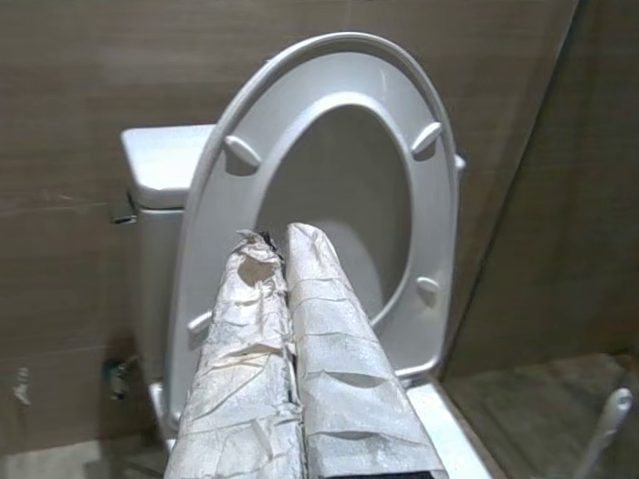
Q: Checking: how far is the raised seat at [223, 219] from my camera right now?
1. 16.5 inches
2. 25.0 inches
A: 2
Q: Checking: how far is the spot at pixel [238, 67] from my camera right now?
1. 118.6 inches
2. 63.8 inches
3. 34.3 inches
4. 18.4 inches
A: 3
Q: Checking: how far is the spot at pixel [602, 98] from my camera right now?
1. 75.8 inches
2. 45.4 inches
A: 2
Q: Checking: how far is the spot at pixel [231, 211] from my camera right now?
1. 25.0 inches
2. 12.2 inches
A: 1
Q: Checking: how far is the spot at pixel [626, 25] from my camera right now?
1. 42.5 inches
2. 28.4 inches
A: 1
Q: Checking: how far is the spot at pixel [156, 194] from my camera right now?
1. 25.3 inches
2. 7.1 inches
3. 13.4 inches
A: 1
